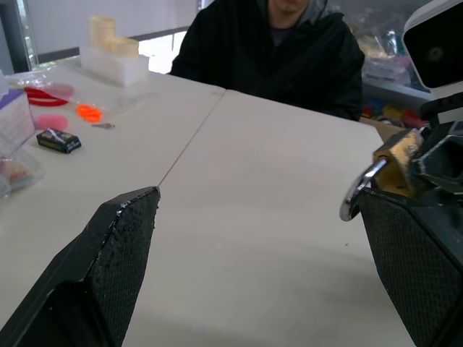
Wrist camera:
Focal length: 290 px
Operator: I'm curious how wide the small black box is. I need it in mm.
Robot: 27 mm
Operator: Looking at this photo, what's the depth of the small black box in mm?
Robot: 363 mm
